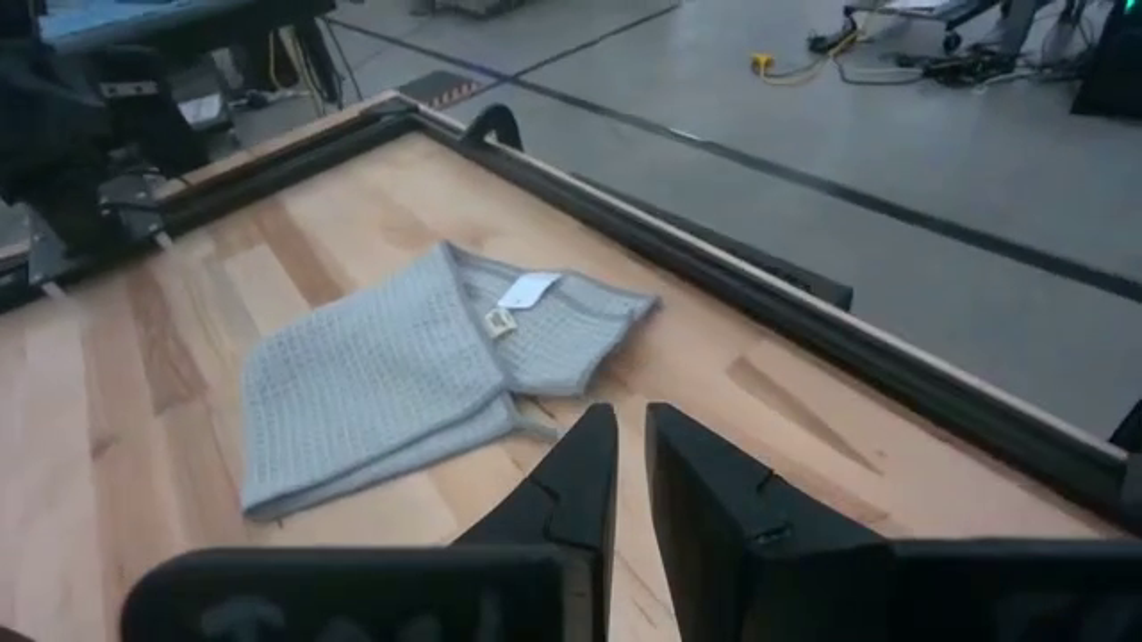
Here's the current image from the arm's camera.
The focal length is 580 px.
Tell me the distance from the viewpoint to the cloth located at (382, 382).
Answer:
39.6 cm
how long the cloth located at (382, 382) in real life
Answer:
27.1 cm
